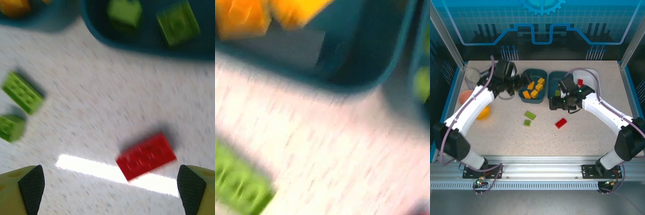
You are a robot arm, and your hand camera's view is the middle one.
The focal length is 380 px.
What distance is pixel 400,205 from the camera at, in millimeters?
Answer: ~369 mm.
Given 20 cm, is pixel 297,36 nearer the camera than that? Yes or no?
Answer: No.
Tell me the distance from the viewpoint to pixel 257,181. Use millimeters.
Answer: ~296 mm.
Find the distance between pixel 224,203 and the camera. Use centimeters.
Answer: ~28.5 cm.
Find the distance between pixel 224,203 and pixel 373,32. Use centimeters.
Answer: ~17.2 cm.
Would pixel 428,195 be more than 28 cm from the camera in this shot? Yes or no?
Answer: Yes.
